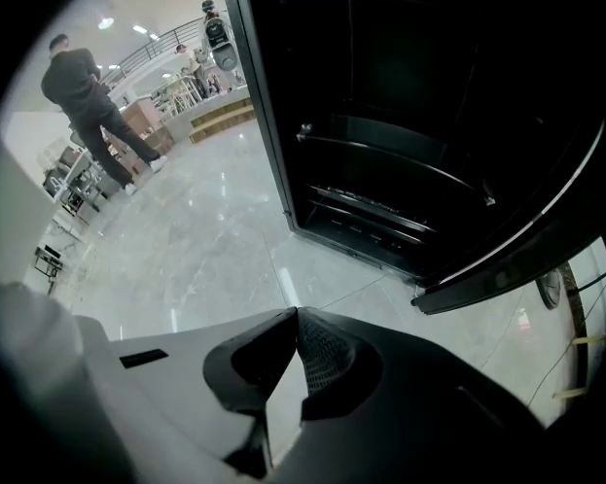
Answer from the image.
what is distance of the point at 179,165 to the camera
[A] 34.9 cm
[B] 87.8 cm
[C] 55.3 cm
[B] 87.8 cm
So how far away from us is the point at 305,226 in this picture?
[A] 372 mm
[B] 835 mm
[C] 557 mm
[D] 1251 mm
[A] 372 mm
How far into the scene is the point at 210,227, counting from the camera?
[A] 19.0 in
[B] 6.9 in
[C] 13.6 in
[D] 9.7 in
[A] 19.0 in
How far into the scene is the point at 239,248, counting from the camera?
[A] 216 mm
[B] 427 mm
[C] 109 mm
[B] 427 mm
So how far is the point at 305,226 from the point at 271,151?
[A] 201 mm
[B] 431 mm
[A] 201 mm
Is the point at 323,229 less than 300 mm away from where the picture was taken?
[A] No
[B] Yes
[A] No
